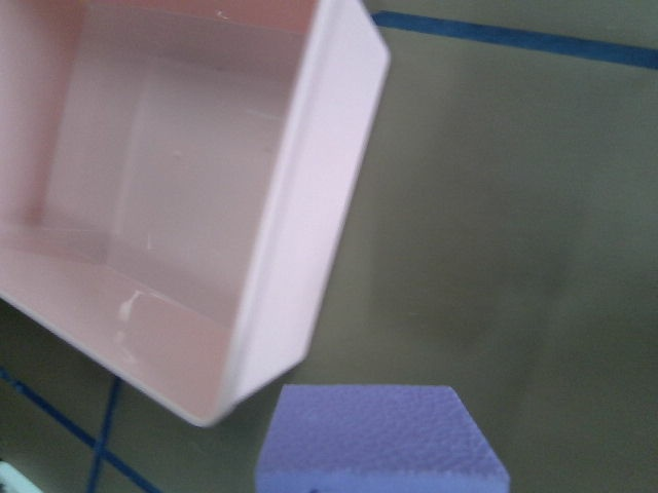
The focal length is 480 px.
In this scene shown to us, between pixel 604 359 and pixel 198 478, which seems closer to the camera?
pixel 604 359

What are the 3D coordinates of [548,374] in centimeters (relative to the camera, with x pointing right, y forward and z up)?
(12.4, 27.0, -7.4)

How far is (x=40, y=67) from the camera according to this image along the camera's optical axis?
407mm

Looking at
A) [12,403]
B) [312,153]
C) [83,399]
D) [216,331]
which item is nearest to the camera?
[312,153]

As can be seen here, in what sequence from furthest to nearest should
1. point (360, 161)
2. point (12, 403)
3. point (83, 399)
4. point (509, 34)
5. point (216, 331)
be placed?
1. point (12, 403)
2. point (83, 399)
3. point (216, 331)
4. point (360, 161)
5. point (509, 34)

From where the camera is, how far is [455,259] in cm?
29.3

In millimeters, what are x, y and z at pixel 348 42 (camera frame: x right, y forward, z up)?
(9, 237, 101)

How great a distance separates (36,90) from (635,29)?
0.447 metres

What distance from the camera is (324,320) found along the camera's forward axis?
1.095ft

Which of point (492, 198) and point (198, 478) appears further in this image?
point (198, 478)

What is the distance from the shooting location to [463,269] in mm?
292

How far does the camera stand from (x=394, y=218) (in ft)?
1.020

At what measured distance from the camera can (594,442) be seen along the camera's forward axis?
0.852ft

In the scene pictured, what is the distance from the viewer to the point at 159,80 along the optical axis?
15.45 inches

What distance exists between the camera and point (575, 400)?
0.264 metres

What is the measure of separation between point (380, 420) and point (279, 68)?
0.292 meters

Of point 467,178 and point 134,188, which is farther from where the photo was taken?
point 134,188

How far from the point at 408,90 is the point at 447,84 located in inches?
0.98

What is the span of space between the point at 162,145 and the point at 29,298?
0.152 m

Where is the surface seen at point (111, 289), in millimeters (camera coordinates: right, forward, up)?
(-174, 377, -35)

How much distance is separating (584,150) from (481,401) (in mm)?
156

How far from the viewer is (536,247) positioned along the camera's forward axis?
273 mm

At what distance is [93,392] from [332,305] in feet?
0.862
